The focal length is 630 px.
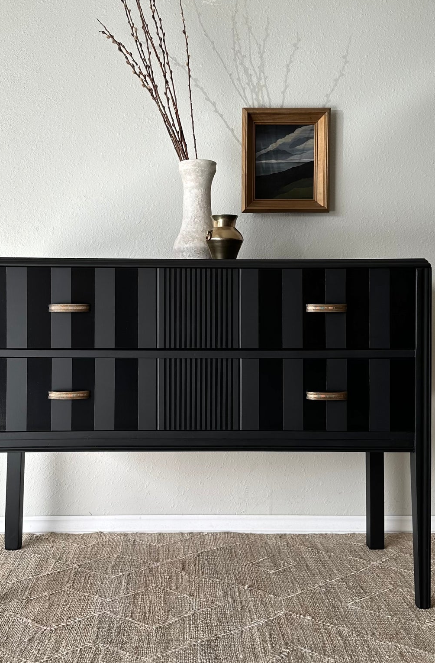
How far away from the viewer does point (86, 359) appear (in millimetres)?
1559

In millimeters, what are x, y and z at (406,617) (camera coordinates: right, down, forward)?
(447, 674, 1529)

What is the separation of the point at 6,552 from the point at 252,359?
38.6 inches

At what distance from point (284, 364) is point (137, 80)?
41.6 inches

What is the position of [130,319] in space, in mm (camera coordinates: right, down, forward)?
(-217, -31, 1560)

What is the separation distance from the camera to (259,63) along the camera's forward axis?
1.98 metres

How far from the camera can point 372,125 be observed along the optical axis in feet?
6.58

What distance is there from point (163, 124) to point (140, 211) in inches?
11.4

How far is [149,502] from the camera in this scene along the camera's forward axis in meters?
2.05

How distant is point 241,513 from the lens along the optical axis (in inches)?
81.2

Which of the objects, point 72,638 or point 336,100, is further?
point 336,100

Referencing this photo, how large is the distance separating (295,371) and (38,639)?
85 centimetres

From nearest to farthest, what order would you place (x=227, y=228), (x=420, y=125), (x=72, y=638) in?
(x=72, y=638)
(x=227, y=228)
(x=420, y=125)

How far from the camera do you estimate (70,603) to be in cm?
157

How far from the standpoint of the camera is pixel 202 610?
1536 millimetres

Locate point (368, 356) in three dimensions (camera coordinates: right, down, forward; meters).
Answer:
(0.38, 0.06, 1.58)

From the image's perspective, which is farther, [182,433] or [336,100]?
[336,100]

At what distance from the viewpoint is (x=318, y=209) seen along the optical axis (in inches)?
78.5

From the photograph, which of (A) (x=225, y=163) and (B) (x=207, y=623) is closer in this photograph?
(B) (x=207, y=623)

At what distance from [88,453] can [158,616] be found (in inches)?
27.0

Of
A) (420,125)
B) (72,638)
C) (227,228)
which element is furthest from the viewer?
(420,125)

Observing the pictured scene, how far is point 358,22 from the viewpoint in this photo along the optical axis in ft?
6.49

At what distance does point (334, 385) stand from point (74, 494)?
38.1 inches
